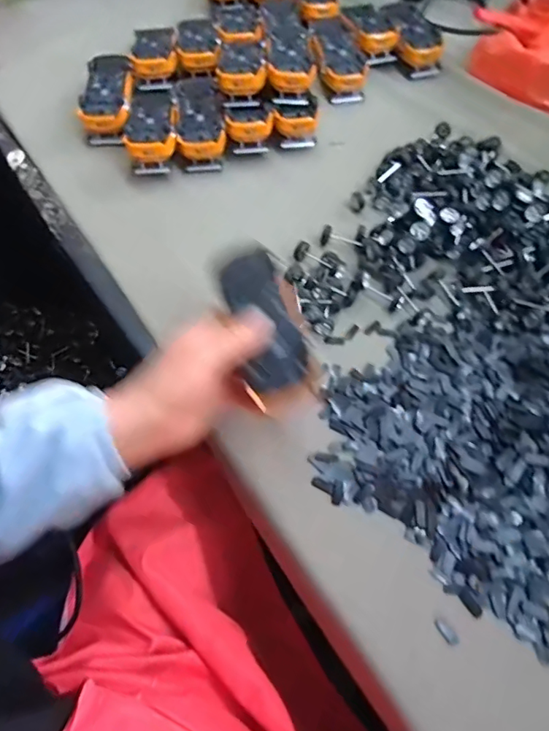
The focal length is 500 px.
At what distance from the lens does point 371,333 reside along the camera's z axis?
0.48m

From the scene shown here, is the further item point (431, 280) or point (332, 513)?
point (431, 280)

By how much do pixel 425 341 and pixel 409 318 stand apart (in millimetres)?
27

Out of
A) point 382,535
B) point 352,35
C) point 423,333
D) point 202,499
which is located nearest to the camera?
point 382,535

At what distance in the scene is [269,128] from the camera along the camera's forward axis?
557 mm

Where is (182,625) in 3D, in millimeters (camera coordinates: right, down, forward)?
(-86, 242, 463)

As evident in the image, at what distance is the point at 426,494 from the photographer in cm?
40.2

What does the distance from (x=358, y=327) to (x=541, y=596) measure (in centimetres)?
26.5

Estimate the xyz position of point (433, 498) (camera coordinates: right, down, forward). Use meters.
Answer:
(0.128, 0.107, 0.402)

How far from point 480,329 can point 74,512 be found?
0.39 meters

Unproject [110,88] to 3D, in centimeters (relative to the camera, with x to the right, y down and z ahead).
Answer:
(-19.1, -32.4, 58.3)

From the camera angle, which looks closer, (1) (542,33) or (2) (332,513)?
(2) (332,513)

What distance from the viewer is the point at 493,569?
0.38 metres

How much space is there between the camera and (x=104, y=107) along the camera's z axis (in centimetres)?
56.4

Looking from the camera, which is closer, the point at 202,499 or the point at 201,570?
the point at 201,570

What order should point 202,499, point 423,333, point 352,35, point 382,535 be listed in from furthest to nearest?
point 352,35
point 202,499
point 423,333
point 382,535

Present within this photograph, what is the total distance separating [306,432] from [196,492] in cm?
19.0

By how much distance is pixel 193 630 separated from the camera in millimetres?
462

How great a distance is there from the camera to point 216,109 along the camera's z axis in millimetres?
570

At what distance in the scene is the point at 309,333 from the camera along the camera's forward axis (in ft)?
1.55

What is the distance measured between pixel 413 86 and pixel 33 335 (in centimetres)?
69.2

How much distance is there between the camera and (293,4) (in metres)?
0.68

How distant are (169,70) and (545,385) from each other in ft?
1.82
